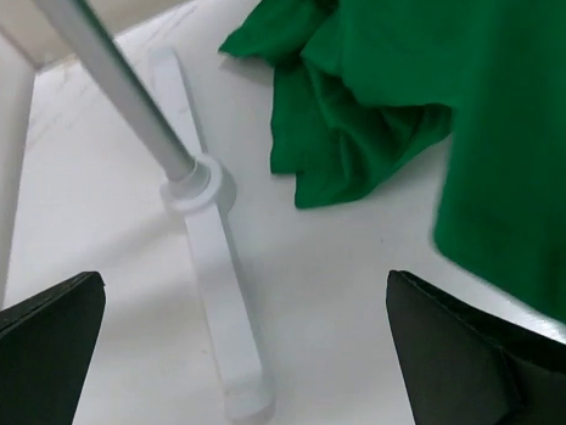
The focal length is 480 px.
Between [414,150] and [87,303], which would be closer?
[87,303]

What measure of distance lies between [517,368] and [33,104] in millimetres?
615

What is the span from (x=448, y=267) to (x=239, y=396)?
15.9 centimetres

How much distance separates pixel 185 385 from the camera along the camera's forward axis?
1.079 feet

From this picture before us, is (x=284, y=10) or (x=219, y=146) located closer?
(x=219, y=146)

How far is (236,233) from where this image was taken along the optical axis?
1.244ft

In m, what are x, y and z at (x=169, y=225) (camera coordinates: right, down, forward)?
(-0.097, 0.012, 0.405)

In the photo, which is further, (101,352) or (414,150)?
(101,352)

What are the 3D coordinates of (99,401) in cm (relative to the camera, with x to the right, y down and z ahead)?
(-13.8, 14.1, 34.4)

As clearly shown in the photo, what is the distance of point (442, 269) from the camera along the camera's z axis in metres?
0.315

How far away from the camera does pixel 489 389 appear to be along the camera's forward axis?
84 mm

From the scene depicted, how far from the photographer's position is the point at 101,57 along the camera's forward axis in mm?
267

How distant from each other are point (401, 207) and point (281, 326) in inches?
4.73

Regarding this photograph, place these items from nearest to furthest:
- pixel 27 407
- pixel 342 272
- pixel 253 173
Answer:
1. pixel 27 407
2. pixel 342 272
3. pixel 253 173

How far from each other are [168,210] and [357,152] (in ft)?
0.516

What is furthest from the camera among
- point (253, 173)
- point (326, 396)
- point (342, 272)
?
point (253, 173)

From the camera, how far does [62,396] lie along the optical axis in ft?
0.382

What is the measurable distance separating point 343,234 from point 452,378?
250mm

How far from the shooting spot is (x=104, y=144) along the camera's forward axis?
1.591ft

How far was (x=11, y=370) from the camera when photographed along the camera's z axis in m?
0.093

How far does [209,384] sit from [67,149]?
31.4 cm

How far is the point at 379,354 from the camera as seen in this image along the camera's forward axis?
0.985 feet

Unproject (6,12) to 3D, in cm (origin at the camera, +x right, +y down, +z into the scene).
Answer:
(-33.0, -23.9, 55.7)
